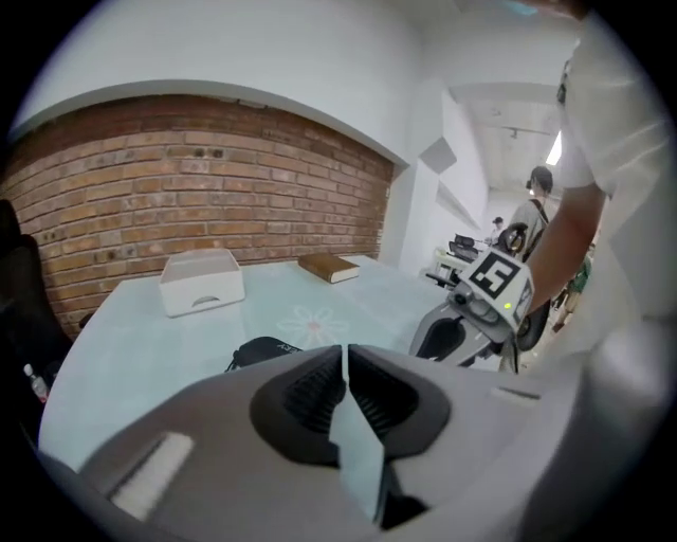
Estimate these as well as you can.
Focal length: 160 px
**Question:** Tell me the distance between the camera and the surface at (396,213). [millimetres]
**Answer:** 1050 mm

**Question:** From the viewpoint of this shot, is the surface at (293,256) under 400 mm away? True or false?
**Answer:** false

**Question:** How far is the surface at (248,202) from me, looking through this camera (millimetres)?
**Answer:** 573 mm

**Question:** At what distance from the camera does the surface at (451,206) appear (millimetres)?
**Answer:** 1983 mm

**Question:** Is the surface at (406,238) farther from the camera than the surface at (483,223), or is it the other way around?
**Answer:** the surface at (483,223)

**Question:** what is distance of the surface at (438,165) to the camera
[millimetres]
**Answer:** 973 mm

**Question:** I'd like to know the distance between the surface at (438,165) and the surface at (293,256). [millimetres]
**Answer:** 1234 mm

